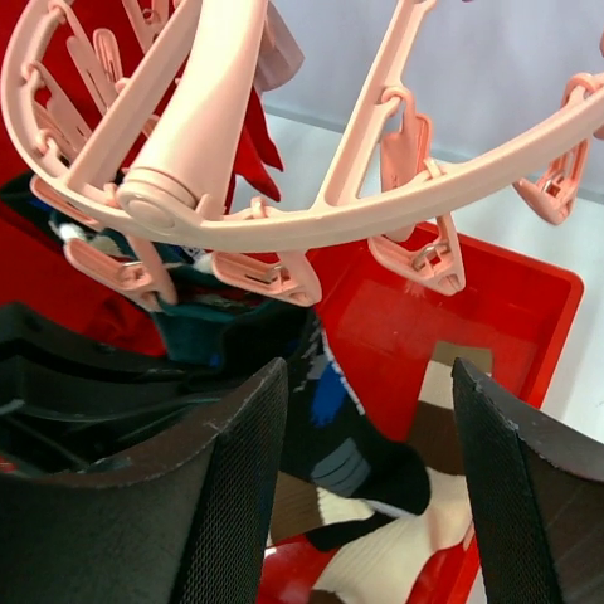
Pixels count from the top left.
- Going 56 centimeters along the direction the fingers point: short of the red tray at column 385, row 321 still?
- no
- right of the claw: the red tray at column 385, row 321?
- yes
